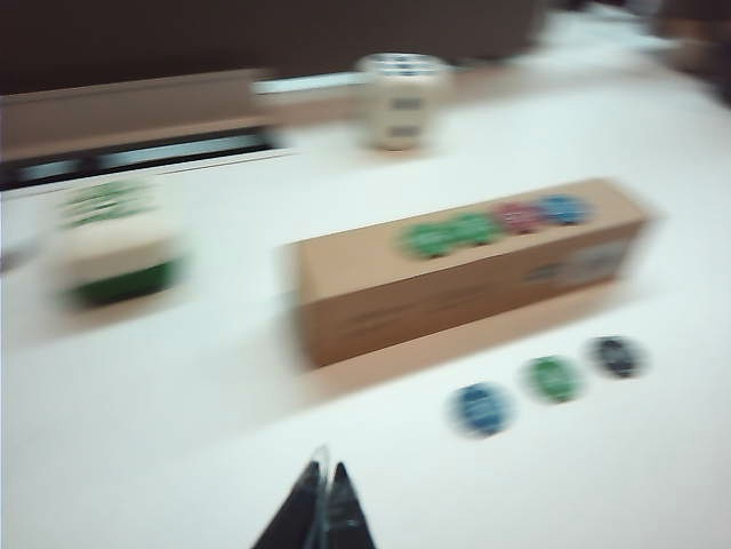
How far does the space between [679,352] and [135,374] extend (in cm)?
40.3

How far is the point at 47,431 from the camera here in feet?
1.089

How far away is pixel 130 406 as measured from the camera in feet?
1.141

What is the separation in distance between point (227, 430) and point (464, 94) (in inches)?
22.25

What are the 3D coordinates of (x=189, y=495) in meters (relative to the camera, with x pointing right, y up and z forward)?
(-0.110, -0.130, 0.307)

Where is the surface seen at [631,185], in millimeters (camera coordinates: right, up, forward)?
(279, 98, 569)

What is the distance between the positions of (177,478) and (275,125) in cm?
44.7

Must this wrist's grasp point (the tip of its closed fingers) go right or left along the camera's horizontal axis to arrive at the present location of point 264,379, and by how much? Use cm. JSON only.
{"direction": "left", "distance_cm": 6.9}

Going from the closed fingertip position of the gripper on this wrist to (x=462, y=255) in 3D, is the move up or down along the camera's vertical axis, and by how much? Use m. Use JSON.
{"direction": "up", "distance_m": 0.052}

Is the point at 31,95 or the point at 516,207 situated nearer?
the point at 516,207

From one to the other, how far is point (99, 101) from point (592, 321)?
55.6 cm

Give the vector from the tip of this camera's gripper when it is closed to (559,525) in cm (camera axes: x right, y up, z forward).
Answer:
(11.6, -10.7, 20.9)

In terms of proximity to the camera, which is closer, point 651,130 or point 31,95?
point 31,95

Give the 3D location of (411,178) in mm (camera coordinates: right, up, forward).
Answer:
(40, 105, 563)

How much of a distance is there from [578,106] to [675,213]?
0.239m

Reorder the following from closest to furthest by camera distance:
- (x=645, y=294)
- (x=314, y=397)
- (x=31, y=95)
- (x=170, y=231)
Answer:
(x=314, y=397) < (x=170, y=231) < (x=645, y=294) < (x=31, y=95)

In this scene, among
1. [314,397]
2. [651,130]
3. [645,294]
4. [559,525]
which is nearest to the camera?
[559,525]

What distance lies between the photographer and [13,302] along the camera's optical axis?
0.410 meters

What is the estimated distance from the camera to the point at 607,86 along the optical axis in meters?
0.758

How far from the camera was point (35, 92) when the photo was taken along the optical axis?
589 millimetres

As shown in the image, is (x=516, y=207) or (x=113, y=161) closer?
(x=516, y=207)

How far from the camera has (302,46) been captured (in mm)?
667

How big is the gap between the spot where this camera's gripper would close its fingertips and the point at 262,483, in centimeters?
24.4

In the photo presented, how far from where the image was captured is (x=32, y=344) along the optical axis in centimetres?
38.1

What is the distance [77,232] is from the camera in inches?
15.18

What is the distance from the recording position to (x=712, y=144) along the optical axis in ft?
2.104

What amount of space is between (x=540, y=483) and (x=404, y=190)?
1.056ft
